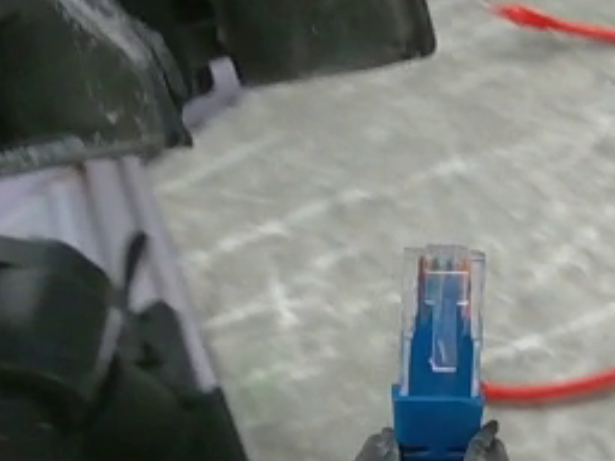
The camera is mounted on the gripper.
Which has the larger depth value, the spot at pixel (94, 308) or the spot at pixel (287, 286)? My answer is the spot at pixel (287, 286).
Depth estimate for the spot at pixel (296, 291), please. About 21.4 in from the camera.
Find the depth of the spot at pixel (114, 346). Maybe 17.7 in.
camera to the spot at pixel (308, 457) distance pls Maybe 18.4 in.
How far into the scene is the spot at pixel (159, 265), counting from the camera? Approximately 24.4 in.
Please tell me the depth of the spot at pixel (263, 296) as seen from the camera. Its depth is about 21.9 in.
distance from the spot at pixel (114, 346) to the spot at pixel (308, 457)? It comes to 4.2 in.
